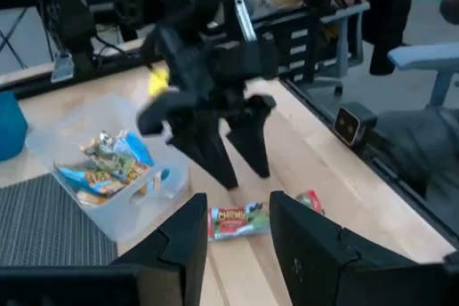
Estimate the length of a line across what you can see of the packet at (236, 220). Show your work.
Actual size ≈ 3.3 cm
Edge pixels: (235, 207), (239, 235)
Size in pixels = sqrt((239 - 235)^2 + (235 - 207)^2) = 28 px
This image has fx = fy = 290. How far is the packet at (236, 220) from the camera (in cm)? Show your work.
Depth = focal length * actual size / size in pixels = 290 * 3.3 / 28 = 34.2 cm
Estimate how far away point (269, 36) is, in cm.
73.2
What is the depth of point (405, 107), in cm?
157.5
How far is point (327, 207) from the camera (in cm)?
33.4
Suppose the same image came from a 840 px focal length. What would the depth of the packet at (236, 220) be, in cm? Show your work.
Depth = focal length * actual size / size in pixels = 840 * 3.3 / 28 = 99.0 cm
